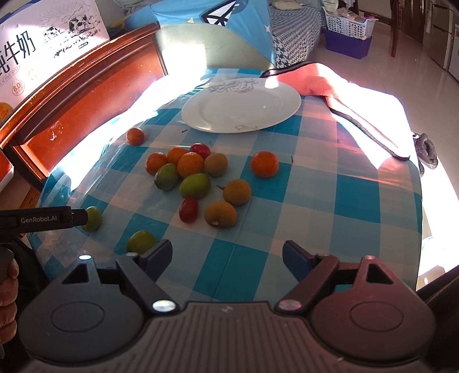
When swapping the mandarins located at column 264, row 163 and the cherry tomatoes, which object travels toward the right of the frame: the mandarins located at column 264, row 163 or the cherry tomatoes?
The cherry tomatoes.
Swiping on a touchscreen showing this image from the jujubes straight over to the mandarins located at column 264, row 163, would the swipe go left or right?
Right.
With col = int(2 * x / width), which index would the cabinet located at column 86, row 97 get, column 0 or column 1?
Column 0.
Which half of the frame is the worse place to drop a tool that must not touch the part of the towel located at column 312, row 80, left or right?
Right.
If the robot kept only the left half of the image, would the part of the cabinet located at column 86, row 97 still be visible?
Yes.
